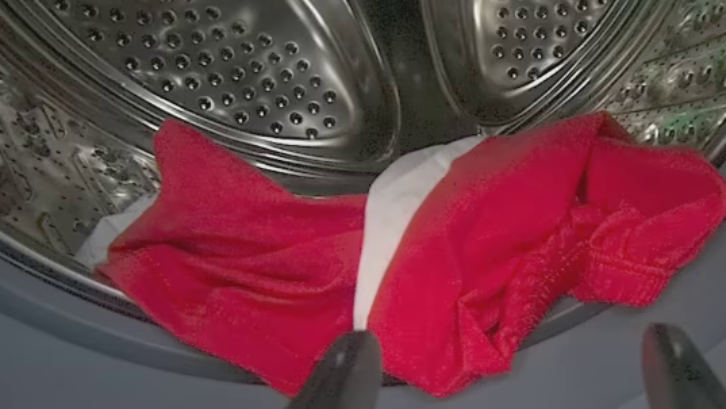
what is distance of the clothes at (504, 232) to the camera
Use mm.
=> 245mm
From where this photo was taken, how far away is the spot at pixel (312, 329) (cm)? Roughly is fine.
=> 25cm
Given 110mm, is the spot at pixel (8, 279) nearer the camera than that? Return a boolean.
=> false
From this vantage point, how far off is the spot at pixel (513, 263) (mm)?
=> 244mm
